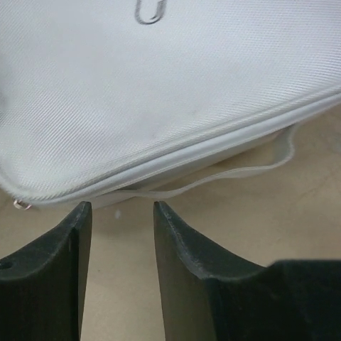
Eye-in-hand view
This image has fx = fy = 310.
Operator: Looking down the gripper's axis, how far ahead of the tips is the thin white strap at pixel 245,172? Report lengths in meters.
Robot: 0.075 meters
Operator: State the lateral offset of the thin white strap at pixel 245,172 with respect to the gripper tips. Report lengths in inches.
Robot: 3.8 inches to the right
